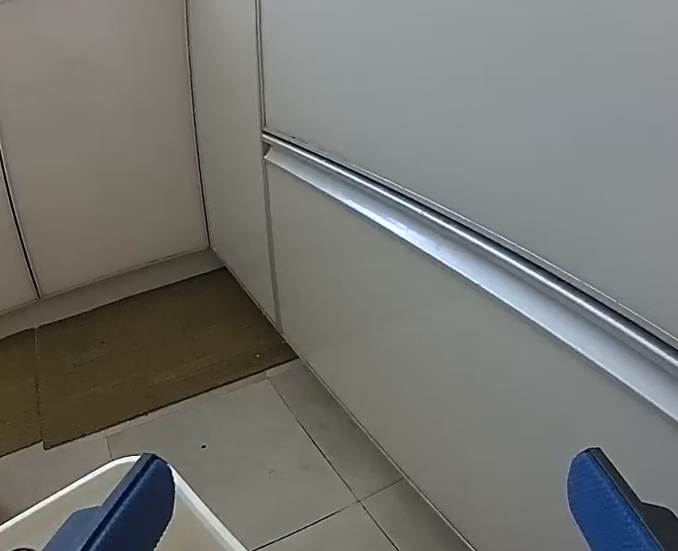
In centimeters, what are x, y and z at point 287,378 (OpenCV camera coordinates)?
(-9.0, 17.6, 83.0)

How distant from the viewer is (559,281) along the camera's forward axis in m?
0.281

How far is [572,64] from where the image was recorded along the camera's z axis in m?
0.230

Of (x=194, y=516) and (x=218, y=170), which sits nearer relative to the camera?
(x=194, y=516)

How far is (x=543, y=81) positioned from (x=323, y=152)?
285mm

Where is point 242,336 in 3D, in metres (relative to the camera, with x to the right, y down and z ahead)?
(-0.188, 0.116, 0.939)

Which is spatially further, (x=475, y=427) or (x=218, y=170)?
(x=218, y=170)

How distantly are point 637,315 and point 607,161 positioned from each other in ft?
0.280

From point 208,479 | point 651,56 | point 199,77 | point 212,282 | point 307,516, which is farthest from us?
point 212,282

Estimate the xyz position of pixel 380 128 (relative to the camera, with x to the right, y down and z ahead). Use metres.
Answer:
(0.034, -0.126, 0.408)

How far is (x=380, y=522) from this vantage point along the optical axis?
1.892 ft

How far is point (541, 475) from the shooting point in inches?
12.92

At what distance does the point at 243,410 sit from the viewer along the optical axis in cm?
76.6

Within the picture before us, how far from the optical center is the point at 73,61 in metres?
0.775

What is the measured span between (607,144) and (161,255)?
980 millimetres

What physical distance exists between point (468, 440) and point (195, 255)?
0.853 meters

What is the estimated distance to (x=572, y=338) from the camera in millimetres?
278

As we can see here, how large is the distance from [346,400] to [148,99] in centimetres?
69.5

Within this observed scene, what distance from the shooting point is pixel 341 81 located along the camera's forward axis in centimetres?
44.2

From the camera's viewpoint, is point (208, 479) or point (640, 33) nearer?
point (640, 33)

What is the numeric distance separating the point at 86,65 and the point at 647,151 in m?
0.928

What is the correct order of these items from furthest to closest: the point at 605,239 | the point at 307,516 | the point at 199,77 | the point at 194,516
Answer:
the point at 199,77 > the point at 307,516 > the point at 194,516 > the point at 605,239

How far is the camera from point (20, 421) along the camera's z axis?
73.0 cm
